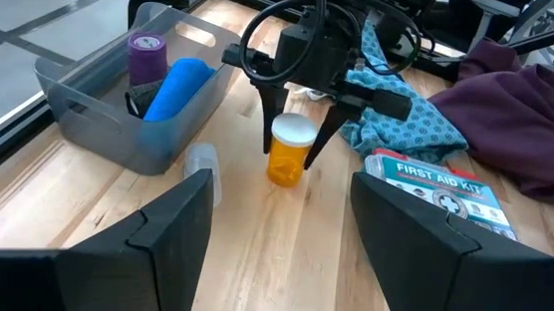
- If you scatter-plot the objects' pixel coordinates on matplotlib's default y-up axes without inverting them, which of the orange bottle at 288,152 or the purple roll at 145,55 is plotted lower?
= the purple roll
- Would tapping the blue roll at 177,87 from the right move it closer to the middle of the image?
= no
- Sweeping your eyes right to left across the picture, which one do you see second, the blue roll at 177,87 or the orange bottle at 288,152?
= the blue roll
- Suppose I rotate this shot 90° counterclockwise to make it portrait. Will the purple roll at 145,55 sit higher or lower in the frame than the orange bottle at 288,152?
= lower
